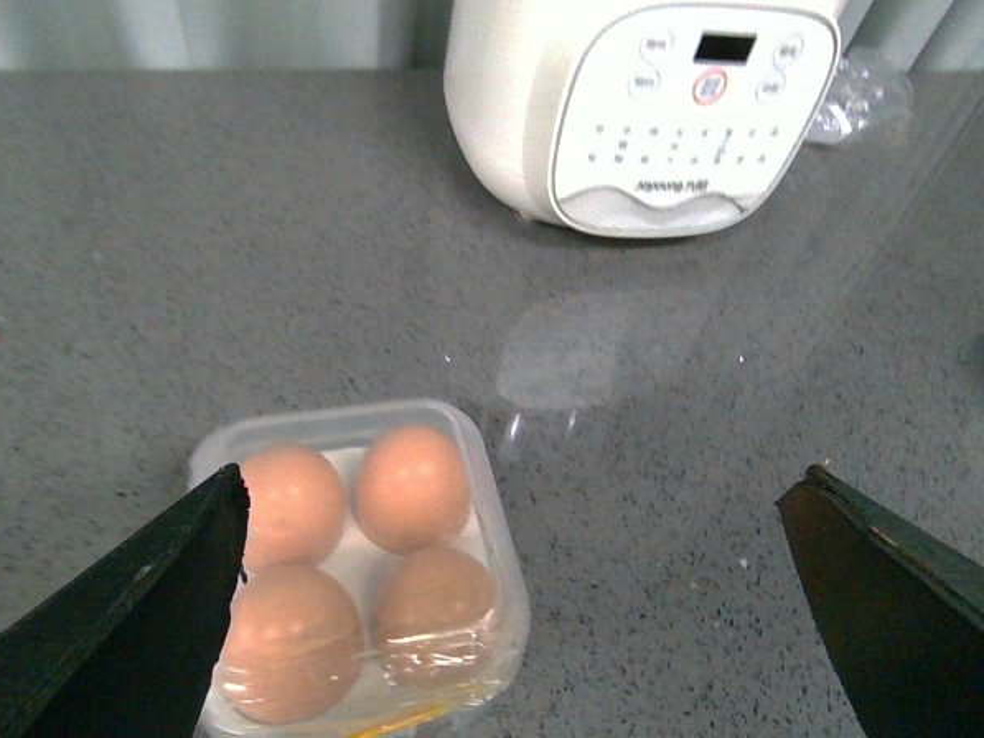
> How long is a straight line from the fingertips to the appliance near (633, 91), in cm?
About 27.6 centimeters straight-line.
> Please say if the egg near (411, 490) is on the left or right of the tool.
Should be left.
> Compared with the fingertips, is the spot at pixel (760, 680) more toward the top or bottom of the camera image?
The spot at pixel (760, 680) is nearer the bottom of the camera image than the fingertips.
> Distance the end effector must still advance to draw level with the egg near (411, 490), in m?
0.080 meters or so.
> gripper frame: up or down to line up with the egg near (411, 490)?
Move down.
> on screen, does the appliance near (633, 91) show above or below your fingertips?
In the image, the appliance near (633, 91) is above the fingertips.
